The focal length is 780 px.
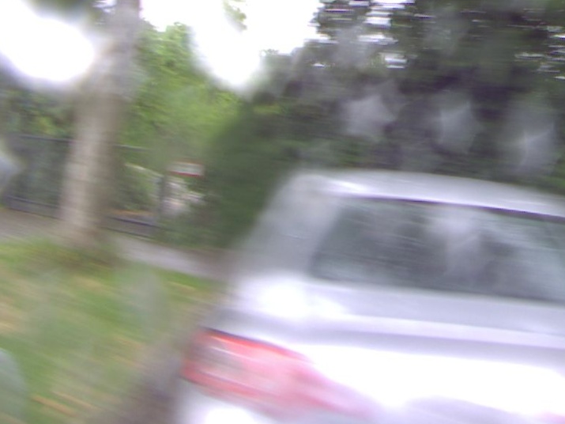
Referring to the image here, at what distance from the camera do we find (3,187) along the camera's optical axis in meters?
15.3

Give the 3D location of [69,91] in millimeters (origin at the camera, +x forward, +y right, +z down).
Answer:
(16839, -4270, -2383)

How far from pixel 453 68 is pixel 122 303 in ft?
13.8

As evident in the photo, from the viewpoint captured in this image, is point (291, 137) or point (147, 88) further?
point (147, 88)

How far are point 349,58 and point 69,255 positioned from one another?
399 cm

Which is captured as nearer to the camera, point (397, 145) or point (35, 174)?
point (397, 145)

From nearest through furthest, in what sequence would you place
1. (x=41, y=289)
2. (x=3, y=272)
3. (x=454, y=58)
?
(x=41, y=289) < (x=3, y=272) < (x=454, y=58)

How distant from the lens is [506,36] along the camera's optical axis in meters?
8.16

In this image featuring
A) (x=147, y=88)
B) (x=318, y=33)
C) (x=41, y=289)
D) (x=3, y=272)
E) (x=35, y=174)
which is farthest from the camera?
(x=147, y=88)

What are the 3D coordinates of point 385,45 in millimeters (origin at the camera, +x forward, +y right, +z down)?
(9875, 1336, -2052)

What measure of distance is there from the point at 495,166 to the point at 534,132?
2.04 feet

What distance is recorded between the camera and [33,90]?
633 inches

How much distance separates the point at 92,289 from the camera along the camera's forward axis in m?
7.05

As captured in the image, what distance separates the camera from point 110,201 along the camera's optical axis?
795 centimetres

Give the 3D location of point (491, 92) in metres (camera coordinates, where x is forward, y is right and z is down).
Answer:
(8.92, 2.46, -1.35)

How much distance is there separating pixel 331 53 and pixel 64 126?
8.02 metres

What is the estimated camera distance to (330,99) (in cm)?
1053

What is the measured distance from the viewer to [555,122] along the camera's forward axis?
8497 millimetres

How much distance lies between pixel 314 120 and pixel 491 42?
2.96 m

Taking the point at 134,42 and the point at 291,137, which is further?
the point at 291,137

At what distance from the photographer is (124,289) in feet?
22.7

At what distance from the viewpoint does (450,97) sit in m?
8.99

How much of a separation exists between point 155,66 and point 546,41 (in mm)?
11512
